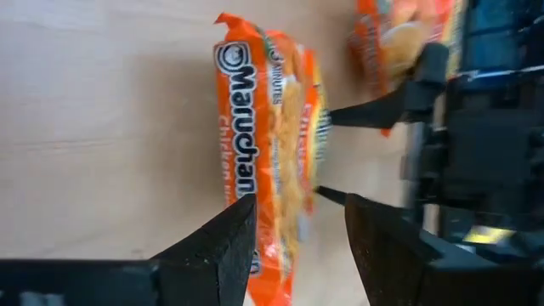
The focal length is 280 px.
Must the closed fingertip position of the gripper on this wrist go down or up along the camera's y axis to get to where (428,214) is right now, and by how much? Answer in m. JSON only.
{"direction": "down", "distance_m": 0.024}

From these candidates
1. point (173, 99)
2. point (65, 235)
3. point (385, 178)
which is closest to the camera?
point (65, 235)

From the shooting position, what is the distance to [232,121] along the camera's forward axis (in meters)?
0.121

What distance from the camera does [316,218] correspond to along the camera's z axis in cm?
25.2

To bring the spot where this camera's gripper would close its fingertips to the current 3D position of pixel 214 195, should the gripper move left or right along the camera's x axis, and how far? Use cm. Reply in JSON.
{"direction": "left", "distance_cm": 4.8}

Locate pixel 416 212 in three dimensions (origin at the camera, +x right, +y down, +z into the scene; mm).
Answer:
(106, 42, 203)

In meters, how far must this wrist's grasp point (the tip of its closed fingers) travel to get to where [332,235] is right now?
0.182

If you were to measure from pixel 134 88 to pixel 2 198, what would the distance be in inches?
2.67

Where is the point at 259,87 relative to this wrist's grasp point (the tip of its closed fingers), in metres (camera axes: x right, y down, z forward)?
(-0.016, -0.048, 0.008)

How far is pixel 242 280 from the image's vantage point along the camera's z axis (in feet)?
0.268

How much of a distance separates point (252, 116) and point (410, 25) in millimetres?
180

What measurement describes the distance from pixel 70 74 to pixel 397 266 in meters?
0.141

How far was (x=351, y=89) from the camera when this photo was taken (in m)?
0.267

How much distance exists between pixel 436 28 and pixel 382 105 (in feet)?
0.248

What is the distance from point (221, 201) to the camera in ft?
0.581

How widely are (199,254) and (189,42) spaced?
4.98 inches

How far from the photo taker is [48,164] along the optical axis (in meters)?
0.114

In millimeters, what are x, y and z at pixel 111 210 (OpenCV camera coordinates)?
(-79, 26, 133)

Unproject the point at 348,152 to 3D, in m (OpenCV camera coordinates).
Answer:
(0.074, -0.003, 0.277)

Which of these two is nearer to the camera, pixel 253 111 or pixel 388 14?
pixel 253 111

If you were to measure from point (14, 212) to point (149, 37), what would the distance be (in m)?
0.095

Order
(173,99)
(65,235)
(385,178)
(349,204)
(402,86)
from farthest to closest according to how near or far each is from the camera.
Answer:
1. (385,178)
2. (402,86)
3. (173,99)
4. (65,235)
5. (349,204)

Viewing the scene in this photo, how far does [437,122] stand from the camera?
0.209 metres

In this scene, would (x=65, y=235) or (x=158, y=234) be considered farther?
(x=158, y=234)

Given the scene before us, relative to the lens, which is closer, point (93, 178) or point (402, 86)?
point (93, 178)

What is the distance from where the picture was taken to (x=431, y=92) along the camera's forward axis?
0.204 metres

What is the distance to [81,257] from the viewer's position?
0.414 ft
